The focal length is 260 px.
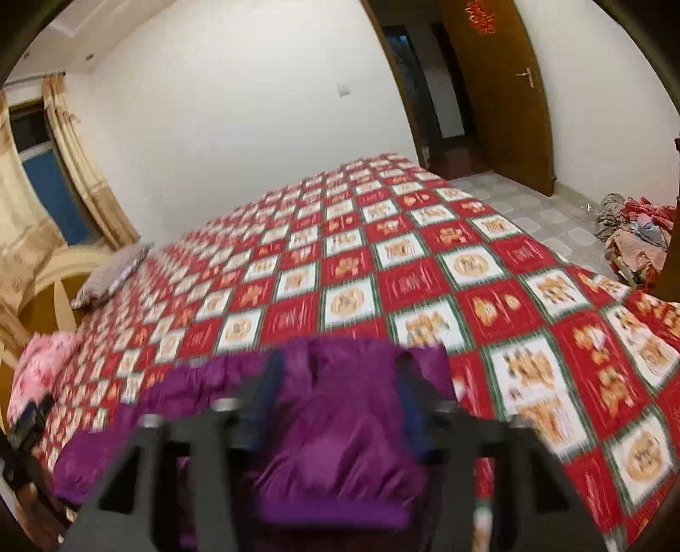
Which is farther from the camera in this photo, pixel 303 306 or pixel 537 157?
pixel 537 157

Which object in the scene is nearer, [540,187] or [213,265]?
[213,265]

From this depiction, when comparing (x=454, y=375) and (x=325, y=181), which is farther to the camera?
(x=325, y=181)

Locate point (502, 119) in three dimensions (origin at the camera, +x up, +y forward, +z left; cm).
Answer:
(142.6, 148.0, -142.1)

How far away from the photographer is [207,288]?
598 millimetres

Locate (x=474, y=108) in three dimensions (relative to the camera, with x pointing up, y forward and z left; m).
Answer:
(1.718, 1.747, -1.347)

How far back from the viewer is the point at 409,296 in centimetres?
34.5

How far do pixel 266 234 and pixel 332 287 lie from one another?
1.308 ft

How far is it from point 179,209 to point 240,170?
2.194 feet

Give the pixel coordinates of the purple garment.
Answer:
(340, 446)

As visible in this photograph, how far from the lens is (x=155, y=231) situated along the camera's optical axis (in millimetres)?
1930

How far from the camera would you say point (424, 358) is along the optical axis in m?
0.25

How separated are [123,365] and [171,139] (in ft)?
6.52

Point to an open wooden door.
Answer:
(502, 85)

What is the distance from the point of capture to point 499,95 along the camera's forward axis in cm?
131.8

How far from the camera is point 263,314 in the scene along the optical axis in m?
0.43

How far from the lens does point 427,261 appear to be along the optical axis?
38.9cm

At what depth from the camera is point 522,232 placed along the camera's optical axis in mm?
359

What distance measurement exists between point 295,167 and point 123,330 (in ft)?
5.67
